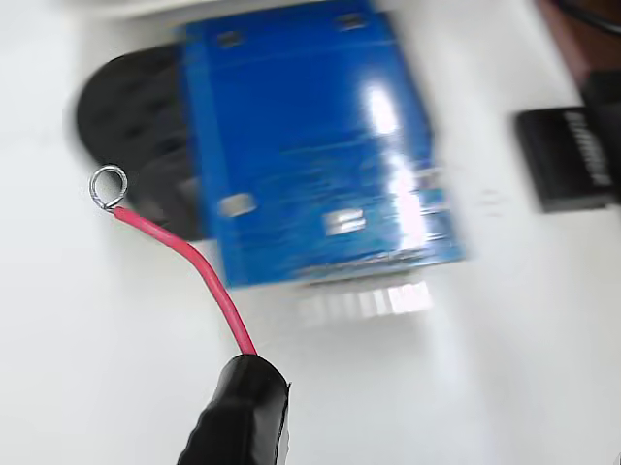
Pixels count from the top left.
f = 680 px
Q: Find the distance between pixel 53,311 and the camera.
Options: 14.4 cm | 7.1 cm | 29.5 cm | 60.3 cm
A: 29.5 cm
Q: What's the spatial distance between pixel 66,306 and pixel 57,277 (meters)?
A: 0.016 m
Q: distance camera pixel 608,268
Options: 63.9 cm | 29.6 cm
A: 29.6 cm
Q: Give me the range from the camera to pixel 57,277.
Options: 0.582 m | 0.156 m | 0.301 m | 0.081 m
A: 0.301 m
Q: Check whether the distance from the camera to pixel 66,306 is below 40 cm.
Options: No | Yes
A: Yes
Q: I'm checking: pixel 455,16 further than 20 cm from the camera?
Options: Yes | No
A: Yes
